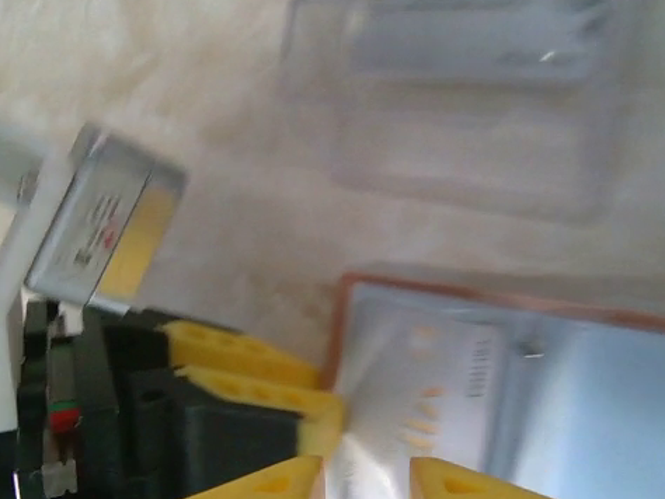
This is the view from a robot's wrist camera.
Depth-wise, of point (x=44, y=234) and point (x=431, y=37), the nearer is point (x=44, y=234).
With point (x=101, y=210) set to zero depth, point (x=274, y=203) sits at 0.109 meters.
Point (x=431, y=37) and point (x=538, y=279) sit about 0.088 meters from each other.
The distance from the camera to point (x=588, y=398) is 0.165 meters.
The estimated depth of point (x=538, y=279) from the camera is 0.183 meters.
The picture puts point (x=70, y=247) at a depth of 0.135 meters.
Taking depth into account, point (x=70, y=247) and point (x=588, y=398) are 0.153 meters apart.
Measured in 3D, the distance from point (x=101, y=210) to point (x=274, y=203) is 0.114 meters.
